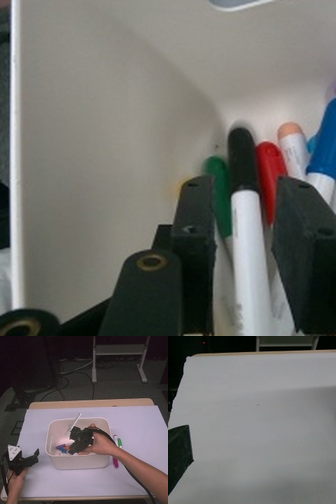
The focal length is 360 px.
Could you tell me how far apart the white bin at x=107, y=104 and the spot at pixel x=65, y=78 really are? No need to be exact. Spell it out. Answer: two centimetres
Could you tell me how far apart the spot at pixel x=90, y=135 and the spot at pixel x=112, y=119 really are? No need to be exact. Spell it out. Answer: two centimetres
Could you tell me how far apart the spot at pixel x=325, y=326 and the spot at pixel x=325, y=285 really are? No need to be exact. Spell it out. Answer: one centimetre
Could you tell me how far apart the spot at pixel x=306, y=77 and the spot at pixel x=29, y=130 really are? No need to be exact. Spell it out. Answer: sixteen centimetres
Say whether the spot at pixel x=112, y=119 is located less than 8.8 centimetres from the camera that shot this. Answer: nope
